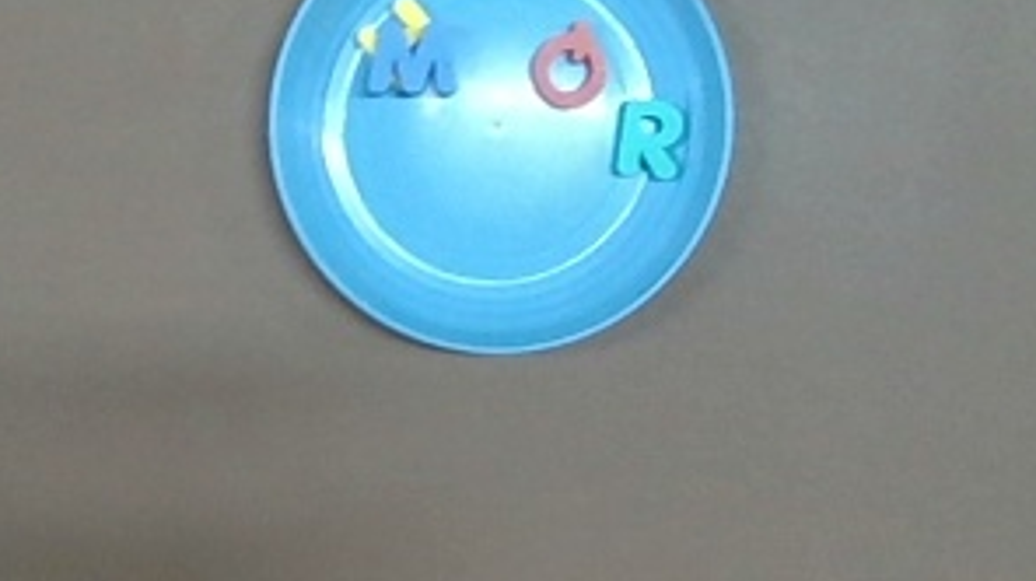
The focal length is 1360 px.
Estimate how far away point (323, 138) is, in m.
0.595
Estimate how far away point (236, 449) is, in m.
0.628
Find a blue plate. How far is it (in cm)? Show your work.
Location: (502, 85)
Edge pixels: (271, 120), (733, 120)
Size in the image = 733 − 271 = 462 px
Physical size ≈ 19.7 cm
Depth = focal length × physical size ÷ size in the image = 1360 × 19.7 ÷ 462 = 58.0 cm
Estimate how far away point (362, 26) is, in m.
0.593
